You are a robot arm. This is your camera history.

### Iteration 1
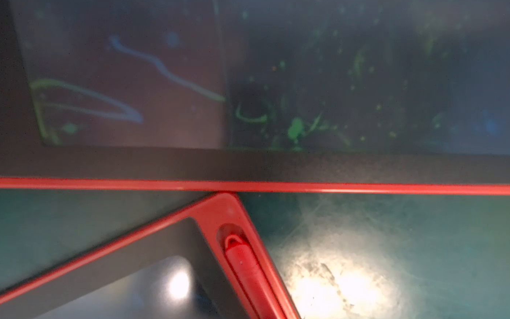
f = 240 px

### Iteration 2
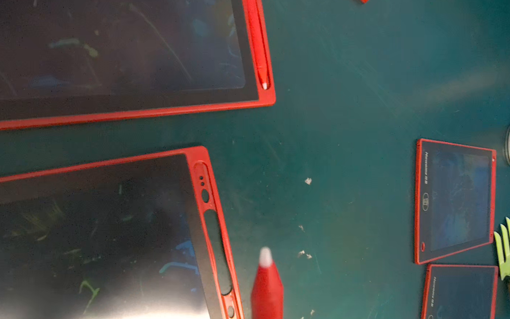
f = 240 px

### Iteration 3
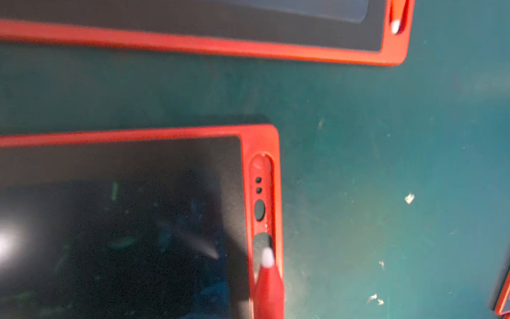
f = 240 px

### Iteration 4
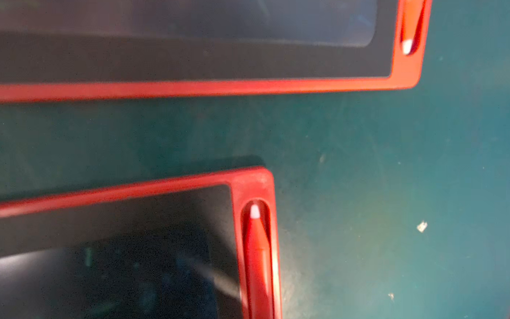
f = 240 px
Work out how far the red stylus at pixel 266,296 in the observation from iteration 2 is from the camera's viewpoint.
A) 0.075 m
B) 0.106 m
A) 0.075 m
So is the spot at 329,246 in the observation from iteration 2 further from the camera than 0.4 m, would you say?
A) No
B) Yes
A) No
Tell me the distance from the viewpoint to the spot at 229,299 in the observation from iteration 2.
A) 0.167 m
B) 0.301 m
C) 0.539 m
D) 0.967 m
A) 0.167 m
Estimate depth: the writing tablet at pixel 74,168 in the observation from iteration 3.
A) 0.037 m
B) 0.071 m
B) 0.071 m
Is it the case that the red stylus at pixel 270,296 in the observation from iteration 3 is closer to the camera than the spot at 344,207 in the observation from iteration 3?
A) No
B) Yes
B) Yes
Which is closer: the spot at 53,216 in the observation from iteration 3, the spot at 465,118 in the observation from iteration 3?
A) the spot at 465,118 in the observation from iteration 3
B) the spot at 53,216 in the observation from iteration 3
B) the spot at 53,216 in the observation from iteration 3
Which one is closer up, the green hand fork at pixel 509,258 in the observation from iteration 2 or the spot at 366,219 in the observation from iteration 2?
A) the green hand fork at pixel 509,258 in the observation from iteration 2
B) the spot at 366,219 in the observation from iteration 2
B) the spot at 366,219 in the observation from iteration 2
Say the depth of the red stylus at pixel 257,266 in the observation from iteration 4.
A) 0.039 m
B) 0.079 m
B) 0.079 m
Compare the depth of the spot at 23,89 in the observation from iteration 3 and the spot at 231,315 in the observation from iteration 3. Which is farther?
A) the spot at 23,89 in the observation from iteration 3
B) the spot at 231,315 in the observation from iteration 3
B) the spot at 231,315 in the observation from iteration 3
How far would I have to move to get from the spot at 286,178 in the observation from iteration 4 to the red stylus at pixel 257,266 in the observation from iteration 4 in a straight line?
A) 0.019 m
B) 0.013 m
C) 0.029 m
C) 0.029 m
